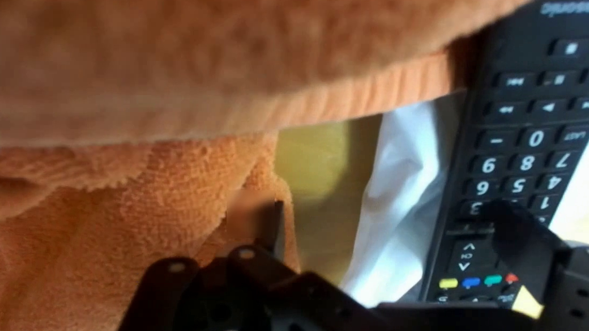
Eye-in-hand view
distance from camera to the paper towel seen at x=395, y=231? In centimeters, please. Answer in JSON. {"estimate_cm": 17.6}
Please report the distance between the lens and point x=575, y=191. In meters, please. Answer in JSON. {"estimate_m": 0.189}
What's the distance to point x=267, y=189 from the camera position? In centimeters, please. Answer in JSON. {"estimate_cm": 14.7}
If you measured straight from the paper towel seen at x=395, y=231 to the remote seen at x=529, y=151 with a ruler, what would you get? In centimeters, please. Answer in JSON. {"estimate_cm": 6.4}
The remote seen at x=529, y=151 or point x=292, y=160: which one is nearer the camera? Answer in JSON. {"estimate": "remote seen at x=529, y=151"}
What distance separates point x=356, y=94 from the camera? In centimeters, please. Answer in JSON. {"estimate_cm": 10.6}
